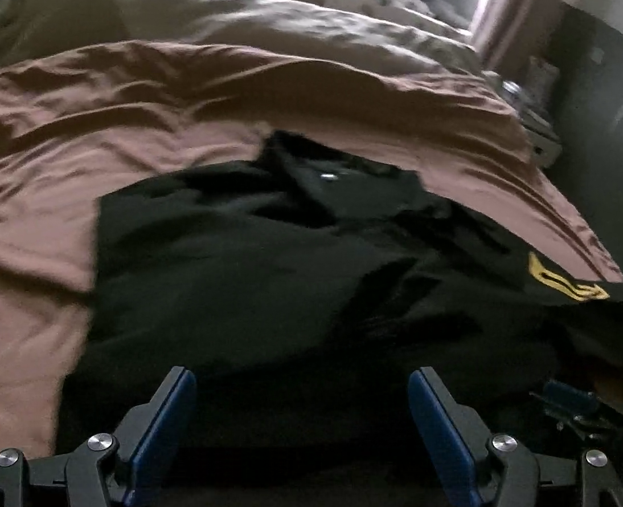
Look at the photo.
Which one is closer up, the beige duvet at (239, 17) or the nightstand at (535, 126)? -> The beige duvet
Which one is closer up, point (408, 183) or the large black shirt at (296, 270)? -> The large black shirt at (296, 270)
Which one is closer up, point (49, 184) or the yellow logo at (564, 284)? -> Point (49, 184)
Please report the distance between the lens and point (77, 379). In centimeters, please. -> 19.3 cm
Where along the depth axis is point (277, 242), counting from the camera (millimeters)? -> 337 mm
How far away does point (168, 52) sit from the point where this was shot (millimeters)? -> 508 mm
